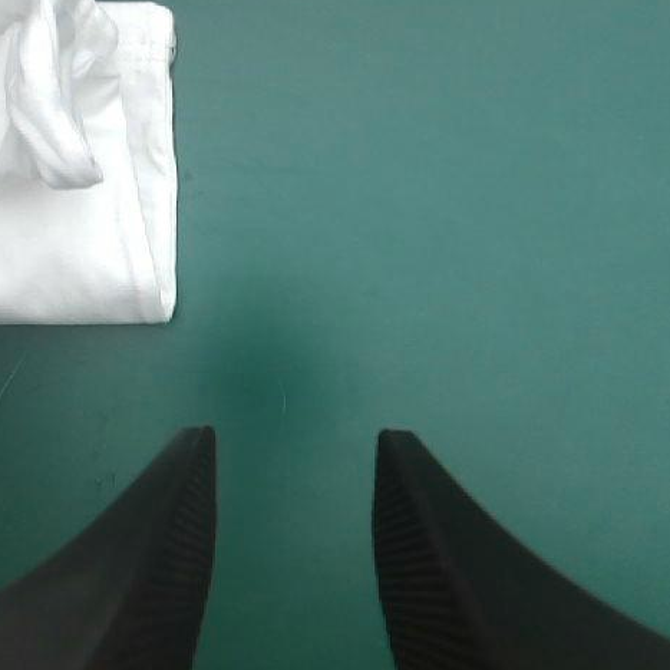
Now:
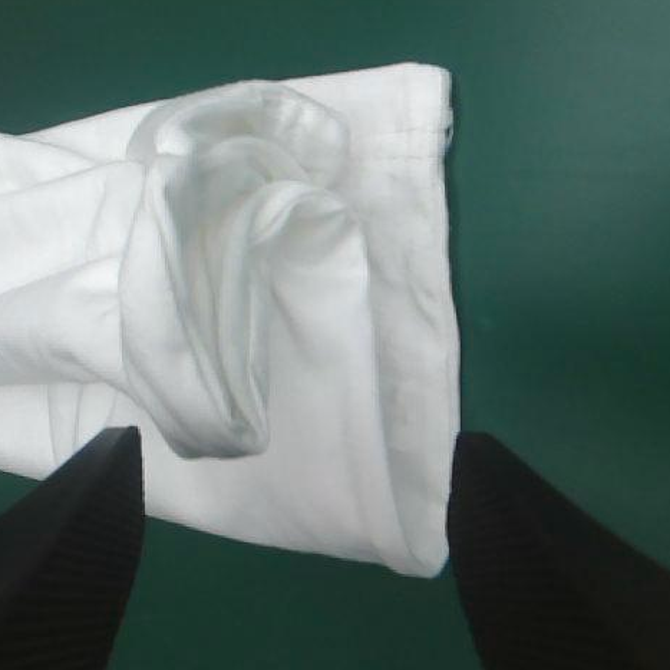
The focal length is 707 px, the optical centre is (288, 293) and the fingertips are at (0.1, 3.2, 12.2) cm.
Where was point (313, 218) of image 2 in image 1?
[100, 77]
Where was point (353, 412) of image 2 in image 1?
[123, 205]
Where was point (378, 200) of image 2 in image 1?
[126, 87]
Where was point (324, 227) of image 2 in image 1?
[104, 88]
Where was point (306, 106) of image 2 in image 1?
[96, 6]
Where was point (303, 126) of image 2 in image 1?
[93, 19]
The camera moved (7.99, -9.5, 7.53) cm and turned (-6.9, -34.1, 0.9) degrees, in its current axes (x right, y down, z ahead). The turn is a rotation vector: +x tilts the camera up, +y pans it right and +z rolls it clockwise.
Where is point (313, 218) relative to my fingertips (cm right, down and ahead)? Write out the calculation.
Match in image 1: (100, 77)
Lens distortion: small
Without the rotation = (100, 77) rotated by (6.9, 34.1, -0.9) degrees = (532, -29)
Parallax in y = -29 − 218 = -247 px
Pixels from centre = -29 − 293 = -322 px
Depth = (focal length × move down − pixels from centre × move ahead) ÷ parallax = (707 × (-9.5) − (-322) × 7.53) ÷ (-247) = (-6716.5 − (-2424.66)) ÷ (-247) = -4291.84 ÷ (-247) = 17.4 cm
Right of the camera = (x − centre x) × depth ÷ focal length = (313 − 288) × 17.4 ÷ 707 = 0.6 cm
Down from the camera = (y − centre y) × depth ÷ focal length = (218 − 293) × 17.4 ÷ 707 = -1.8 cm
From the fingertips = (right, down, depth) − fingertips = (0.6, -1.8, 17.4) − (0.1, 3.2, 12.2) = (0.5, -5.0, 5.2) cm
Would the fingertips close on that exact spot? no
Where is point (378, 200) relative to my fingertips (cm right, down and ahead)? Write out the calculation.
Match in image 1: (126, 87)
Lens distortion: small
Without the rotation = (126, 87) rotated by (6.9, 34.1, -0.9) degrees = (561, -24)
Parallax in y = -24 − 200 = -224 px
Pixels from centre = -24 − 293 = -317 px
Depth = (focal length × move down − pixels from centre × move ahead) ÷ parallax = (707 × (-9.5) − (-317) × 7.53) ÷ (-224) = (-6716.5 − (-2387.01)) ÷ (-224) = -4329.49 ÷ (-224) = 19.3 cm
Right of the camera = (x − centre x) × depth ÷ focal length = (378 − 288) × 19.3 ÷ 707 = 2.5 cm
Down from the camera = (y − centre y) × depth ÷ focal length = (200 − 293) × 19.3 ÷ 707 = -2.5 cm
From the fingertips = (right, down, depth) − fingertips = (2.5, -2.5, 19.3) − (0.1, 3.2, 12.2) = (2.4, -5.7, 7.1) cm
Would the fingertips close on that exact spot? no
